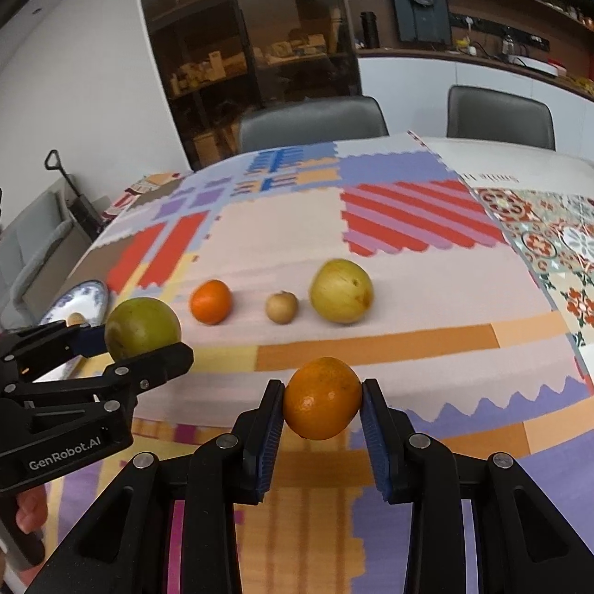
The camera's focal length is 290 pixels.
> To grab the yellow-green fruit at x=141, y=325 from the side while staying clear of the small orange at x=321, y=400, approach from its left or right side, camera's view?
left
> The arm nudges the yellow-green fruit at x=141, y=325 directly toward the yellowish fruit at x=280, y=308. In which image direction does the yellow-green fruit at x=141, y=325 move, left or right?
right
> If a grayscale depth render shows close things white and distant things black, which would be whiter, the yellow-green fruit at x=141, y=325 or the yellowish fruit at x=280, y=308?
the yellow-green fruit
> When painting this scene from back to front, would the small orange at x=321, y=400 be painted before the yellowish fruit at x=280, y=308?
no
